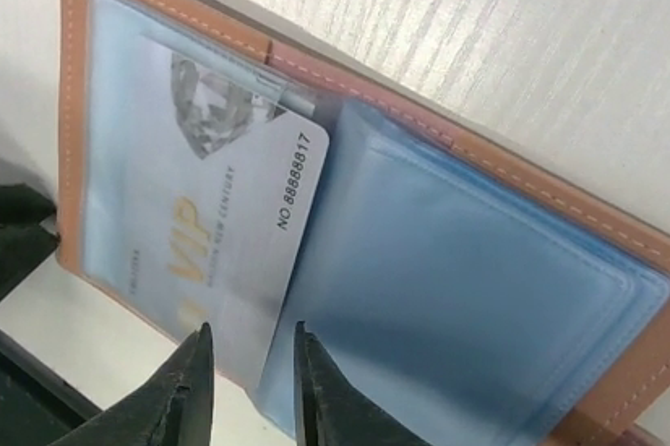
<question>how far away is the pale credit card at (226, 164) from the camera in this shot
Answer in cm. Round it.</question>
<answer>The pale credit card at (226, 164) sits about 15 centimetres away.</answer>
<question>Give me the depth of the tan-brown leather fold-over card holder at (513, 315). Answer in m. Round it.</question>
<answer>Maybe 0.13 metres.</answer>
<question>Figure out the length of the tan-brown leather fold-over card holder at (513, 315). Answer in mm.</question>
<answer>That's around 160 millimetres.</answer>
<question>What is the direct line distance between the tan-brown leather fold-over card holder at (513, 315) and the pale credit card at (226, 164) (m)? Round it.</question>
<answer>approx 0.07 metres</answer>
